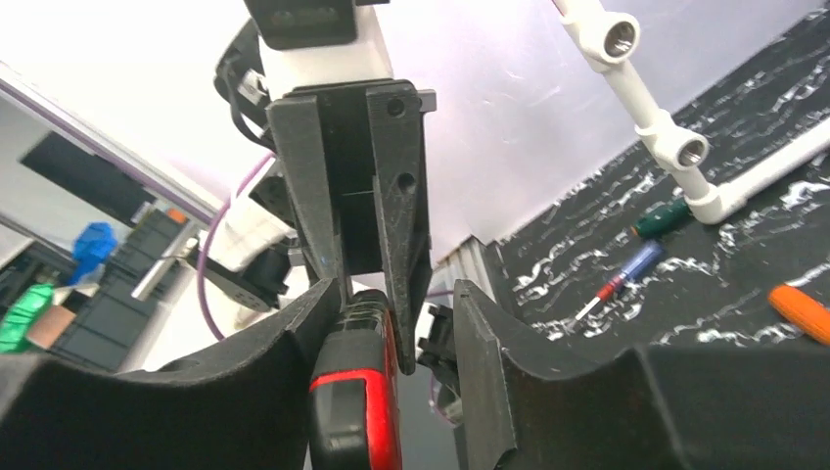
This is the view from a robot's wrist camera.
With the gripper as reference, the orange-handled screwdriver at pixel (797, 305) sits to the right.
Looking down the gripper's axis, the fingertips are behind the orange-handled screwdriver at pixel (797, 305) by 11.4 cm.
